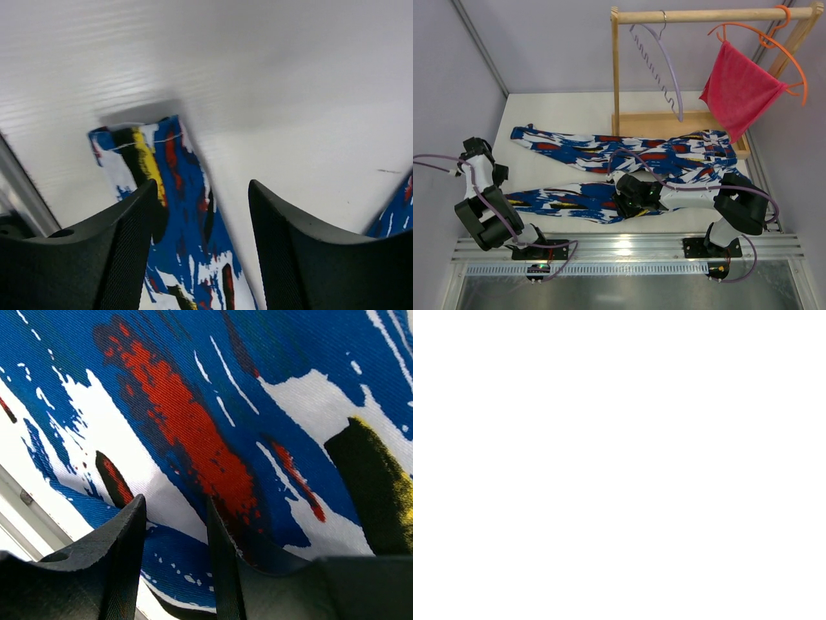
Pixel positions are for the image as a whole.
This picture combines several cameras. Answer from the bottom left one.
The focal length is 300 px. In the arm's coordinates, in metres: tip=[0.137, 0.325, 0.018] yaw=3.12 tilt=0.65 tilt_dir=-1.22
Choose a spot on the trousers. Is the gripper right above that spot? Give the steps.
Trousers: pixel (201, 398)
Where the gripper would land: (177, 500)
Offset right in the picture ≈ 0.012 m
Offset up in the picture ≈ 0.051 m
Picture right, in the arm's axes = (cos(yaw), sin(yaw)) = (cos(3.12), sin(3.12)) = (-1.000, 0.022)
Picture up, in the arm's axes = (-sin(yaw), cos(yaw)) = (-0.022, -1.000)
Move = offset right · picture right + offset up · picture up = 0.012 · (-1.000, 0.022) + 0.051 · (-0.022, -1.000) = (-0.013, -0.051) m
Goal = tip + move = (0.137, 0.325) + (-0.013, -0.051) = (0.124, 0.274) m
Distance to move = √((-0.013)² + (-0.051)²) = 0.053 m
Lined up (within 0.02 m)? 0.053 ≥ 0.02, so no
